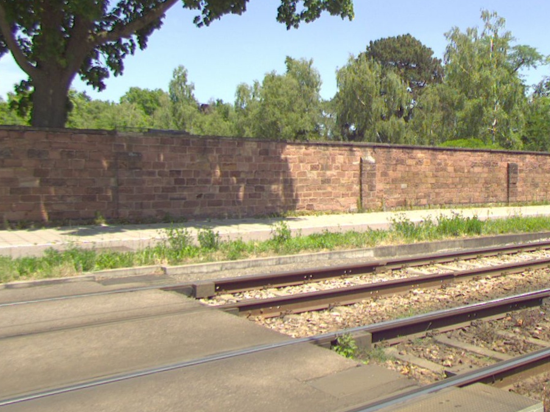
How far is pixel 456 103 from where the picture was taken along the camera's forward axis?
45987 millimetres

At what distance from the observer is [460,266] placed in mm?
9990

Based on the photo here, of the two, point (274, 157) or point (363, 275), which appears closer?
point (363, 275)

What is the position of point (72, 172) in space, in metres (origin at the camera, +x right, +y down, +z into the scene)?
(-4.28, -0.71, 13.68)

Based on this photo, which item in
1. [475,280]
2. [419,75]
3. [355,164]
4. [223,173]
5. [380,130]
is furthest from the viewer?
[419,75]

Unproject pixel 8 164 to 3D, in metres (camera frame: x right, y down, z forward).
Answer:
(-5.31, -0.82, 13.01)

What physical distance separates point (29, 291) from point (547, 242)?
975 centimetres

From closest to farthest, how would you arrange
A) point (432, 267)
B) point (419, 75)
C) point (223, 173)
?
point (432, 267) < point (223, 173) < point (419, 75)

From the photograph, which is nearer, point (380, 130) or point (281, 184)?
point (281, 184)

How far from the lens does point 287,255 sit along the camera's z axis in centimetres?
973

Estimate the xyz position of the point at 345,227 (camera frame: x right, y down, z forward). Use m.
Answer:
(1.64, 0.48, 13.87)

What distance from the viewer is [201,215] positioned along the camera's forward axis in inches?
603

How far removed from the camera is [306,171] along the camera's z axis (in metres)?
16.9

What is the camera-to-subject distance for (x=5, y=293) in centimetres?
725

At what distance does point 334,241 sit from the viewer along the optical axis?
10724mm

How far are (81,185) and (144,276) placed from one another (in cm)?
609

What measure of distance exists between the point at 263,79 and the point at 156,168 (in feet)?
216

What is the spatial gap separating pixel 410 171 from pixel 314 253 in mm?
10215

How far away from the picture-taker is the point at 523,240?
12925 millimetres

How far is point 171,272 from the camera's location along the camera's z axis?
856cm

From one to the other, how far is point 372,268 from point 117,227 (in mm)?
6394

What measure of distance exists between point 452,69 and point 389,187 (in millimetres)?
29650

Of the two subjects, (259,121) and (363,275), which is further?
(259,121)
